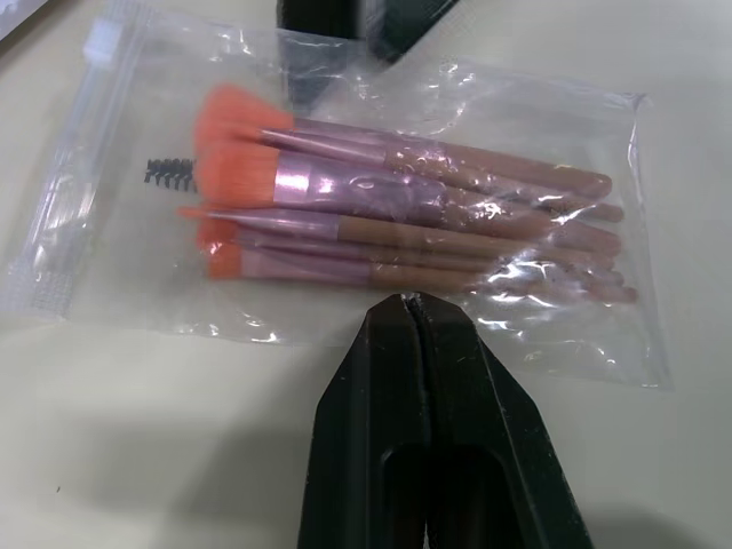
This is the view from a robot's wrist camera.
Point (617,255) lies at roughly 11 cm from the camera.
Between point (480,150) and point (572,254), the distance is 3 cm.
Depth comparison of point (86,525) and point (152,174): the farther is point (152,174).
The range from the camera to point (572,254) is 10 cm.
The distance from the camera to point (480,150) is 11 cm.
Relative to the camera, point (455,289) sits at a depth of 10 cm.
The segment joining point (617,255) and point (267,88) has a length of 10 cm.
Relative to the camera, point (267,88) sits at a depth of 12 cm.
